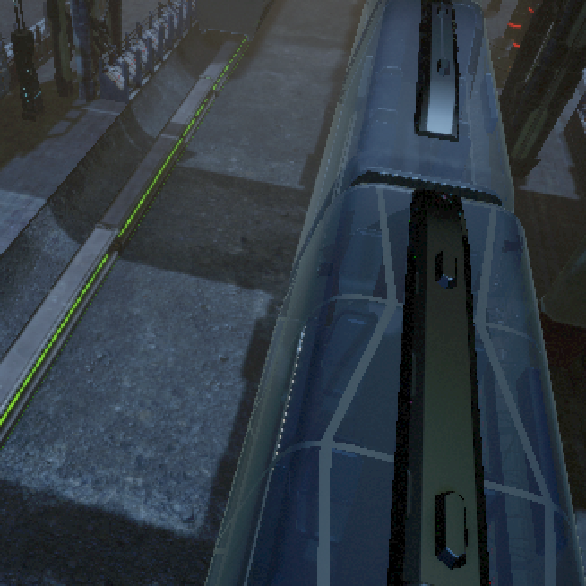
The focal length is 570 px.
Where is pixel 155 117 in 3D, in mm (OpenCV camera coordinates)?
(-4964, -6112, 20169)

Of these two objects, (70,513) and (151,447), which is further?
(151,447)

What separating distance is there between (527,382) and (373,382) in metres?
1.91

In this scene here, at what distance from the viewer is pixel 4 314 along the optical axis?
12154 mm

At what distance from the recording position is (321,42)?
2834cm

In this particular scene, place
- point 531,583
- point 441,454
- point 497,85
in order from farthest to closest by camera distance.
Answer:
point 497,85 > point 531,583 > point 441,454

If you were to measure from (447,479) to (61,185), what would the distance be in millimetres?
13853

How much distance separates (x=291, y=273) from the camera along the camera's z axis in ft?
50.8

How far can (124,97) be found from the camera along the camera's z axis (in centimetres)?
1886

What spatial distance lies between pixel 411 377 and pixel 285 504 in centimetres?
374

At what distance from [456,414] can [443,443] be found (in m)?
0.32

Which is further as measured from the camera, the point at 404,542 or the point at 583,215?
the point at 583,215

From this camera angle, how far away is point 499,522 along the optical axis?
599 cm

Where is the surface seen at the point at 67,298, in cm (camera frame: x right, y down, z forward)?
(-516, 12, 1236)

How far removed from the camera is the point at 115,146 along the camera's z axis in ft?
58.4

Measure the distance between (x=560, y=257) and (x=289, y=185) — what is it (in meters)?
7.68

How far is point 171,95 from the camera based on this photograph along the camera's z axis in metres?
21.6

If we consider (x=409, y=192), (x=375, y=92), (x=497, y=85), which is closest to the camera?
(x=409, y=192)

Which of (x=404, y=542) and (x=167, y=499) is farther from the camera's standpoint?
(x=167, y=499)

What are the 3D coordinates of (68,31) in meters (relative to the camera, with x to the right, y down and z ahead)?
(-7.36, -8.46, 18.39)

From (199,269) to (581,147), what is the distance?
40.9 ft

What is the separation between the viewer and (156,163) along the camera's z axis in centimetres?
1714

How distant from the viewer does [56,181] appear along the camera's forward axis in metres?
15.1
